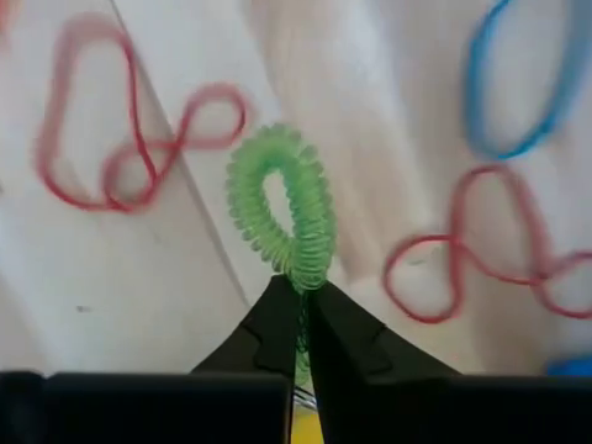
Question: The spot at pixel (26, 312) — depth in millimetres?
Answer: Roughly 167 mm.

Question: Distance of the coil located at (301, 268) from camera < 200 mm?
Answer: Yes.

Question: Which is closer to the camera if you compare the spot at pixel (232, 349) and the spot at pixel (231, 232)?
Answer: The spot at pixel (232, 349).

